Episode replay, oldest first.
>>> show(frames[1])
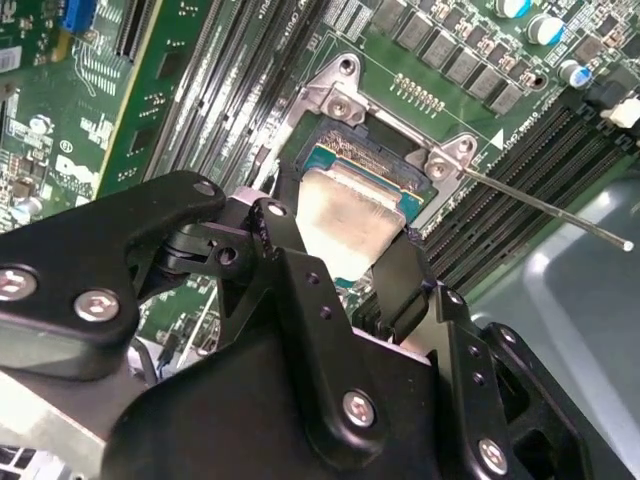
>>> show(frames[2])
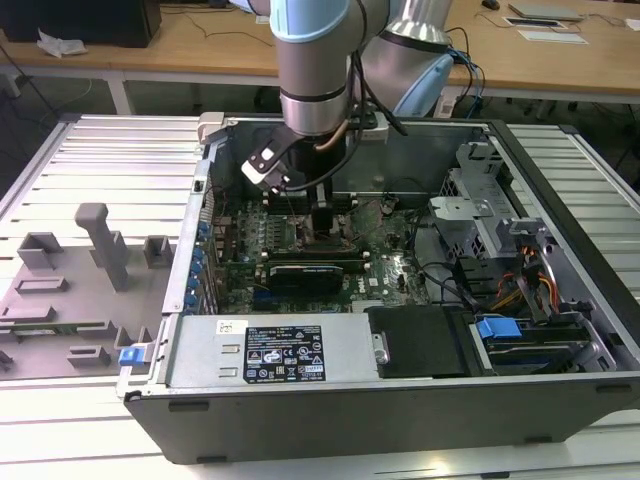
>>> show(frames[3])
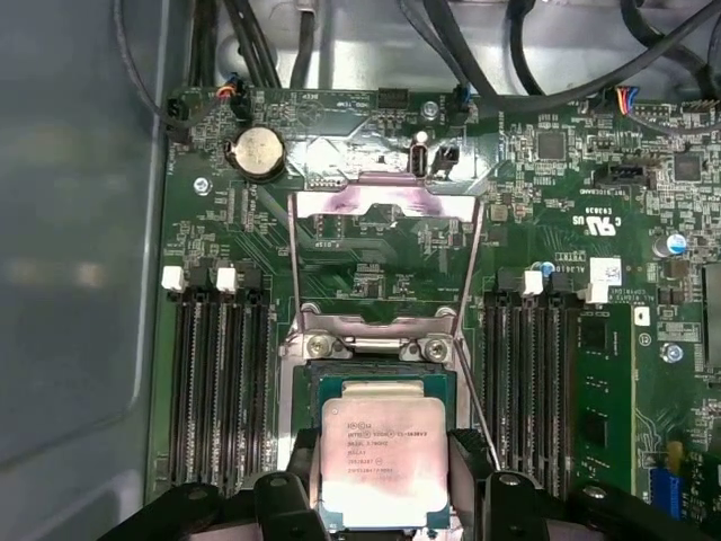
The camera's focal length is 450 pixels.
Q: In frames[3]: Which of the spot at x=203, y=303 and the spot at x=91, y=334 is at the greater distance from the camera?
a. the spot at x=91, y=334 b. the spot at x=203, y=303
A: b
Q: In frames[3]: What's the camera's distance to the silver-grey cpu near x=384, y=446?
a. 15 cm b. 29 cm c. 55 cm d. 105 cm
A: a
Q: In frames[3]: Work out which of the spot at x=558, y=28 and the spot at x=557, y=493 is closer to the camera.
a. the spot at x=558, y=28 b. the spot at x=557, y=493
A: b
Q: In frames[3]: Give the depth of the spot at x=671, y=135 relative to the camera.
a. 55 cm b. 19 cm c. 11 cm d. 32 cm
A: b
